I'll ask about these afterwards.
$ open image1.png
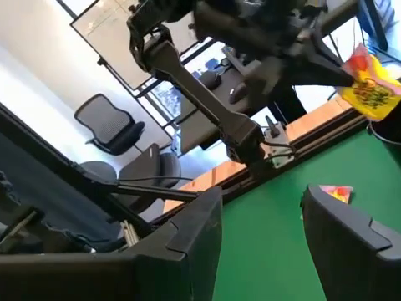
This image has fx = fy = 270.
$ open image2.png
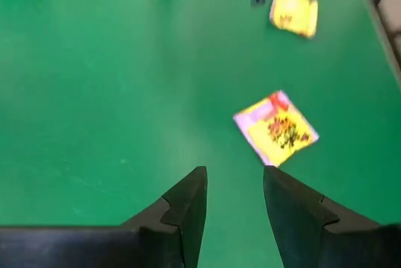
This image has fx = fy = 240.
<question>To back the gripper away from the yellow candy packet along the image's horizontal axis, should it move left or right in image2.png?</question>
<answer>Left</answer>
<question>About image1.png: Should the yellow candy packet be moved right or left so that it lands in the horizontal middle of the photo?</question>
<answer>Left</answer>
